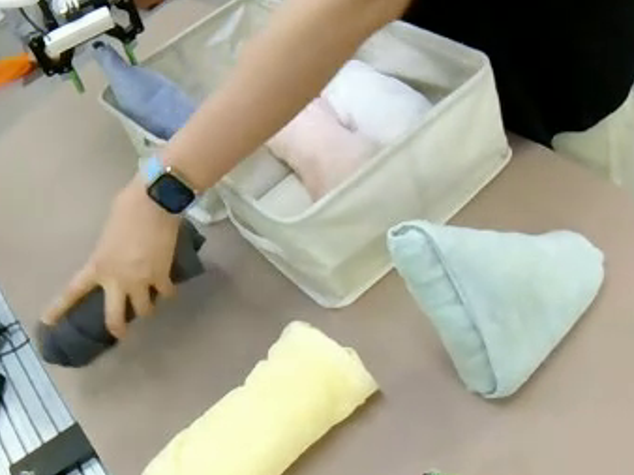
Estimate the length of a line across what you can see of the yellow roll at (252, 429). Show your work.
Physical size ≈ 8.5 cm
Edge pixels: (222, 398), (289, 467)
Size in pixels = sqrt((289 - 222)^2 + (467 - 398)^2) = 96 px
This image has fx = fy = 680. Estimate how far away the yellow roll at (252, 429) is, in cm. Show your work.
Depth = focal length * physical size / size in pixels = 680 * 8.5 / 96 = 60.2 cm
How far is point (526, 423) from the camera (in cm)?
55.0
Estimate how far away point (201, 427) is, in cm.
60.2
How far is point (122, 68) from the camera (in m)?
0.844
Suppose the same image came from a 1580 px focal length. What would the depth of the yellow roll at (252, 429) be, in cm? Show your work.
Depth = focal length * physical size / size in pixels = 1580 * 8.5 / 96 = 139.9 cm
